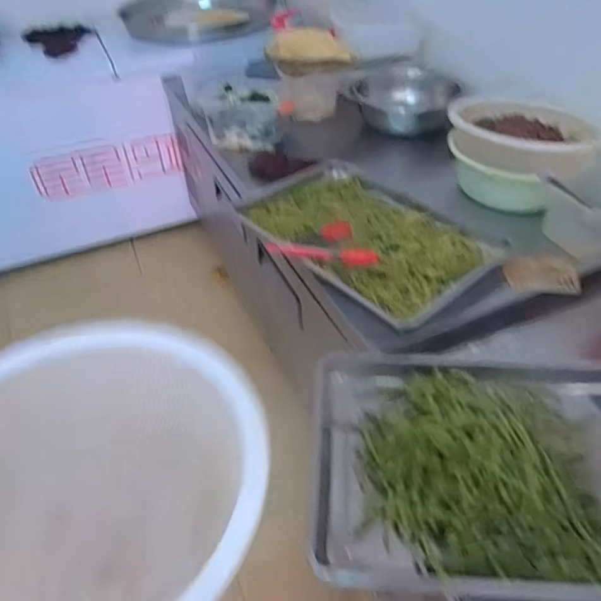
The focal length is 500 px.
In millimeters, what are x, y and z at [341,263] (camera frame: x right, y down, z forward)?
(83, -75, 1014)

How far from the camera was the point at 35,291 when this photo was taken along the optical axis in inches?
74.29

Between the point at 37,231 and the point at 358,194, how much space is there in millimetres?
1170

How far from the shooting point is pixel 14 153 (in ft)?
5.186

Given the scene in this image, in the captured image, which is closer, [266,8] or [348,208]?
[348,208]

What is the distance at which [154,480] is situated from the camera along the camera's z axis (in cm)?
51.8

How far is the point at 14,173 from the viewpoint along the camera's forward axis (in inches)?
62.74

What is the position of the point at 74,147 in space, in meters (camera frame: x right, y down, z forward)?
(-0.757, -0.513, 1.676)

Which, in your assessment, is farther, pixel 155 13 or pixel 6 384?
pixel 155 13

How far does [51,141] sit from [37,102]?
119 millimetres

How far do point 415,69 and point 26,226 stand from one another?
1358 millimetres

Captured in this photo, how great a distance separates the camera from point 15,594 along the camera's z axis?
0.445 metres

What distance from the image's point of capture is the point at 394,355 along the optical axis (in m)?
0.914

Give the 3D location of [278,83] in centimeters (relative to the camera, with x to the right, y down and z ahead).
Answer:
(-6.5, -62.9, 144.9)

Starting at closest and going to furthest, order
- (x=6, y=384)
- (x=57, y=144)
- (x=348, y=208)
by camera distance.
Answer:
1. (x=6, y=384)
2. (x=348, y=208)
3. (x=57, y=144)

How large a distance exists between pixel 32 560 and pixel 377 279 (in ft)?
2.392

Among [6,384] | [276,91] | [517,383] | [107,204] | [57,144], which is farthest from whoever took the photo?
[107,204]

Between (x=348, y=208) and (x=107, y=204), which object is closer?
(x=348, y=208)

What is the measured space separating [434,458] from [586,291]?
0.531 m

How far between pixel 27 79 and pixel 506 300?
1.535m

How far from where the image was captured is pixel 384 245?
108.3cm

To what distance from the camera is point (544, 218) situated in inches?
42.40

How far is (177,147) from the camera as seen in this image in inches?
72.33
